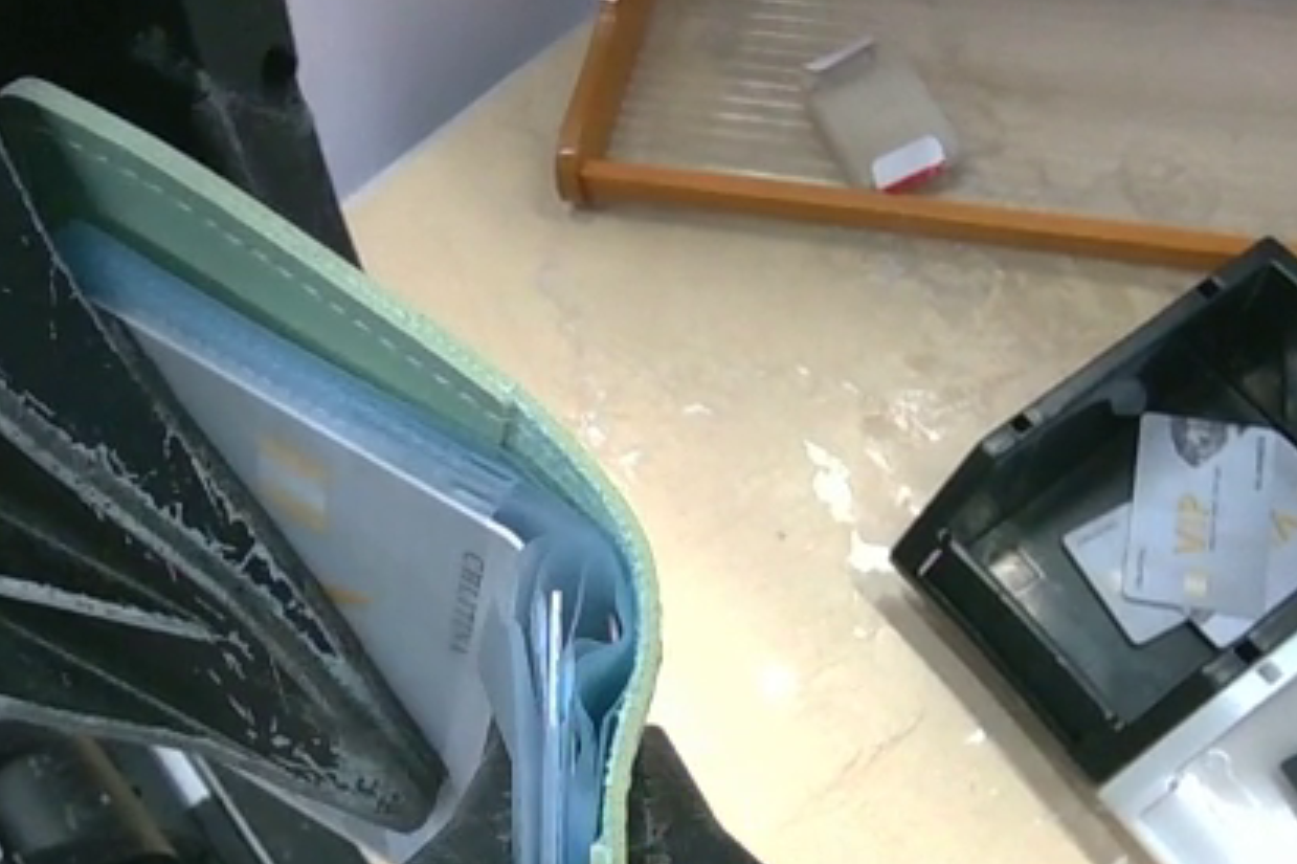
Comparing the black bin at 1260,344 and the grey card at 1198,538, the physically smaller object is the grey card.
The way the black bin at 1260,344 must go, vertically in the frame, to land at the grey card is down.
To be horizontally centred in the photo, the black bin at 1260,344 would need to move left.
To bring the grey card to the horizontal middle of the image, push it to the left.
